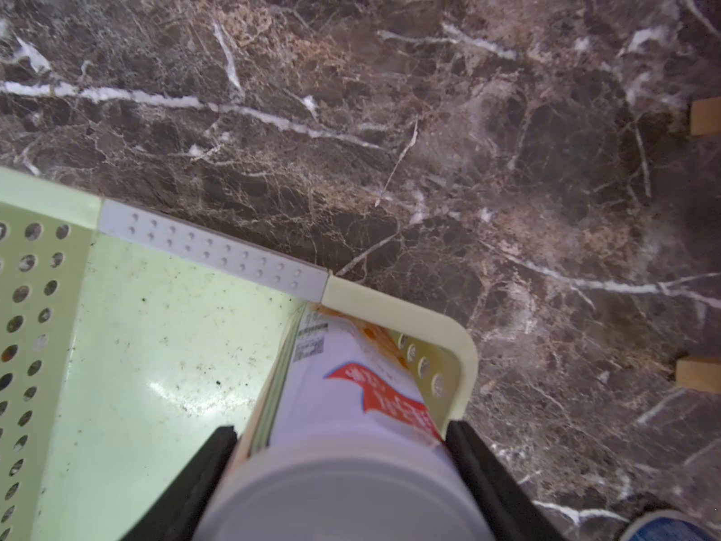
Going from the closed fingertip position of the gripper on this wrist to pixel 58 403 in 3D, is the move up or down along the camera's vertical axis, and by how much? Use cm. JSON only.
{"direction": "down", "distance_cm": 2.7}

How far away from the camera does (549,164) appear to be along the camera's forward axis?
7.90 inches

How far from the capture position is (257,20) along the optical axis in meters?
0.165

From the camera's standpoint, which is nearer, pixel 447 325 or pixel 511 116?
pixel 447 325

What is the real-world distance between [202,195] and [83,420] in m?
0.155

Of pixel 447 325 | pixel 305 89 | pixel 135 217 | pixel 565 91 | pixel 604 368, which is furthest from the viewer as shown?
pixel 604 368

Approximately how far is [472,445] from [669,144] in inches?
9.58

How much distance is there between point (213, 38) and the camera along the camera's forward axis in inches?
6.39

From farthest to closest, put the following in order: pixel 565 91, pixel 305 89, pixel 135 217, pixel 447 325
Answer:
pixel 565 91
pixel 305 89
pixel 447 325
pixel 135 217

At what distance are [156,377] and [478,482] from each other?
194mm

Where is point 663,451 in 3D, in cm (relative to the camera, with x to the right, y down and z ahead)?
(22.1, 12.5, 24.5)

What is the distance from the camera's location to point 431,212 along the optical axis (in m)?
0.194

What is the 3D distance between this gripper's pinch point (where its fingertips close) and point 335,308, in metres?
0.041

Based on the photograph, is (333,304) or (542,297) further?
(542,297)

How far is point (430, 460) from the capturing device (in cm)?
6.4

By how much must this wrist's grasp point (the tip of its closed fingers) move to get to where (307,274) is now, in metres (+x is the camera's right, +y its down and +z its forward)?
(-0.011, -0.049, 0.012)

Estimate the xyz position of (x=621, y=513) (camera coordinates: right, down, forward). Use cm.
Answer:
(19.5, 17.1, 24.8)

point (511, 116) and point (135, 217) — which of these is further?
point (511, 116)

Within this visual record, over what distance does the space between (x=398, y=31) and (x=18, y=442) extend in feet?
1.001

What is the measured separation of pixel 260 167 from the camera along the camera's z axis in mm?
175

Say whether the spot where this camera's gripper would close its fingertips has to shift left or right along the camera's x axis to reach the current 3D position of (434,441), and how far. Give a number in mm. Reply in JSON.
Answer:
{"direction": "right", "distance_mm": 26}

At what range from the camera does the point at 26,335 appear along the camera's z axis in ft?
0.454

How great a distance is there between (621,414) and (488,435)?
98 millimetres

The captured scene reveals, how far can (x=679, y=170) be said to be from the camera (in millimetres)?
214

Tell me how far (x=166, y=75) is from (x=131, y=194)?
0.066 m

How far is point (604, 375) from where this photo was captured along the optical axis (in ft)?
0.750

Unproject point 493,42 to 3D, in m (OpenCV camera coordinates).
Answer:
(0.076, -0.124, 0.185)
